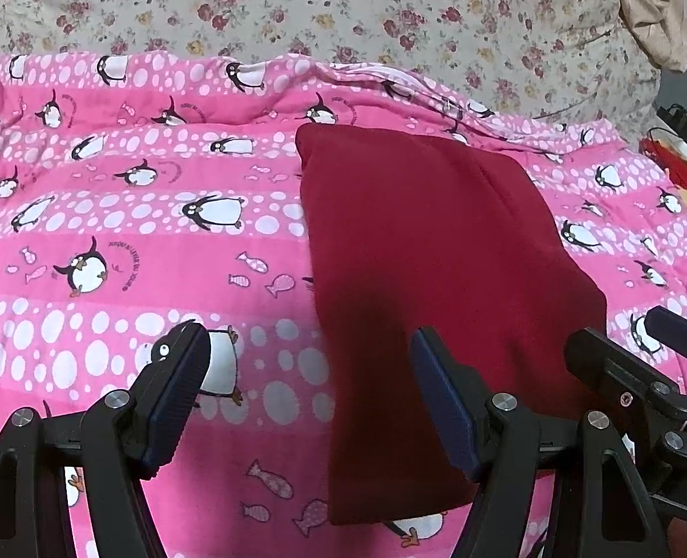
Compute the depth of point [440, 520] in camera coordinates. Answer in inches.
5.8
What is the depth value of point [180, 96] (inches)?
13.8
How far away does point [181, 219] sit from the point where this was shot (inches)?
9.9
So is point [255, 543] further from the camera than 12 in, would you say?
no
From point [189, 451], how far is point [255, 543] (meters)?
0.057
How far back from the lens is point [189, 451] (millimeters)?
147
